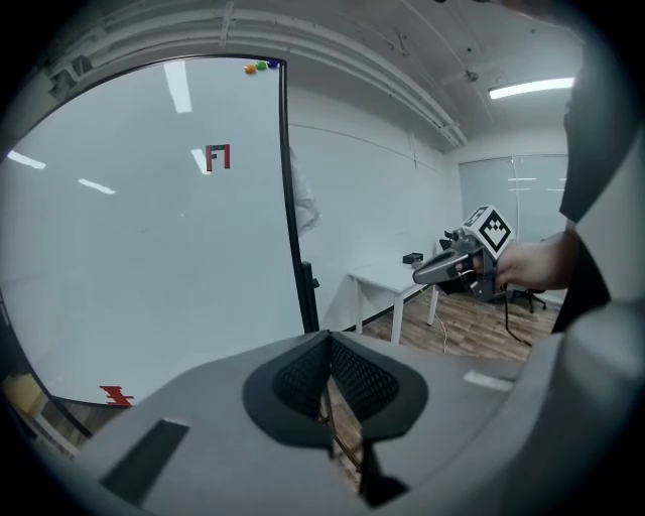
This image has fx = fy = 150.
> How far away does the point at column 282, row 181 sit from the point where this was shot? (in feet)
1.0 feet.
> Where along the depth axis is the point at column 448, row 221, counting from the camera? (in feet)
8.7 feet.
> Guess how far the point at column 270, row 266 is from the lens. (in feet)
1.0 feet.
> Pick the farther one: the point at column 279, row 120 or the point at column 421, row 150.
The point at column 421, row 150.
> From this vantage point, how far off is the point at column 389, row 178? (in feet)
5.5 feet.
